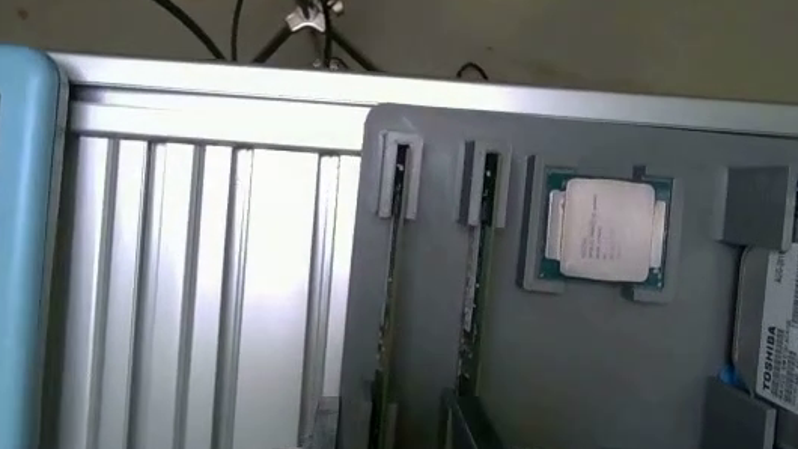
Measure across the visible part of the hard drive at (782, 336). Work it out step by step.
True size ≈ 5.9 cm
Edge pixels: (782, 252), (782, 409)
Size in the image = 409 - 252 = 157 px
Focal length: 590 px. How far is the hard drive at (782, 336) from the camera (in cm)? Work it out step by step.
Depth = focal length * true size / size in the image = 590 * 5.9 / 157 = 22.2 cm
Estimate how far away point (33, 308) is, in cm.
23.7
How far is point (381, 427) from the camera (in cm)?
24.0
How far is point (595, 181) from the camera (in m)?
0.247
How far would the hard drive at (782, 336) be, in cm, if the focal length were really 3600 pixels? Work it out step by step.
Depth = focal length * true size / size in the image = 3600 * 5.9 / 157 = 135.3 cm
